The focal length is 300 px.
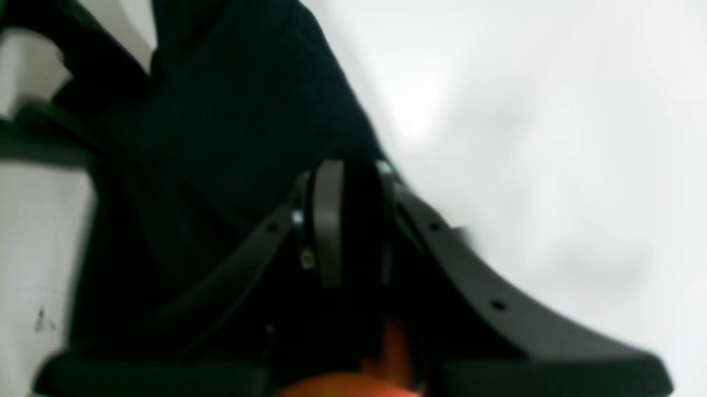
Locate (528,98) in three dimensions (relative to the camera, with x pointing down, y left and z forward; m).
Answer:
(-0.056, -0.097, 0.168)

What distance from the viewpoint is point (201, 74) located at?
0.17 metres

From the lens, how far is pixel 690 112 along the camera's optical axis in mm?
153

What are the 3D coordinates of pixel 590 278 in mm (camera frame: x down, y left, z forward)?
(37, -111, 140)

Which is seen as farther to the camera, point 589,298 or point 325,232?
point 589,298

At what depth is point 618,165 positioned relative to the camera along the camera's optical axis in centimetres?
15.1

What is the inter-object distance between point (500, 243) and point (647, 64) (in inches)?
5.15

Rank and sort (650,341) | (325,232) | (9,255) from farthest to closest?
(9,255) > (650,341) > (325,232)

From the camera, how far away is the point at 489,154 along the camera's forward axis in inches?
6.42

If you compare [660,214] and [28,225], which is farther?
[28,225]

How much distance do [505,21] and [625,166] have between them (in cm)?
10.7

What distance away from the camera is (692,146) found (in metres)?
0.15

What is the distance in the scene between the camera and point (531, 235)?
0.489 feet

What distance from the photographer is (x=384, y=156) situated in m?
0.17

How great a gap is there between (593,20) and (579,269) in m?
0.15

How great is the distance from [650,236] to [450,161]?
0.10 m

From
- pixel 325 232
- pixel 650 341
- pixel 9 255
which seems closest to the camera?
pixel 325 232

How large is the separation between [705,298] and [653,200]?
47 millimetres

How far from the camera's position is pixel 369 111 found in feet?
0.59

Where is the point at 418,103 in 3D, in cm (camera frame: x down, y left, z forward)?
(-5.6, -3.8, 17.8)

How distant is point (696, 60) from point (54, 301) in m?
0.39

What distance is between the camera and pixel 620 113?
0.519 feet

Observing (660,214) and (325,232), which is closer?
(325,232)
